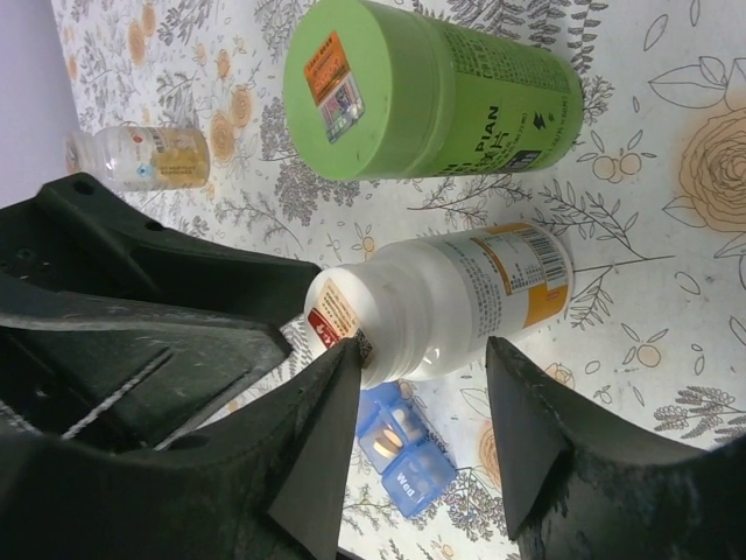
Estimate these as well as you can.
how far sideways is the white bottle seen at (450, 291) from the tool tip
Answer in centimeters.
0.9 centimeters to the right.
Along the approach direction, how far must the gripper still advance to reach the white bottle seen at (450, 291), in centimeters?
2.1 centimeters.
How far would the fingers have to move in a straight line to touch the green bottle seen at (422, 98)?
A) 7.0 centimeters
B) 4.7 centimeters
A
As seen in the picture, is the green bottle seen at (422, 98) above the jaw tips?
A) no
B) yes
B
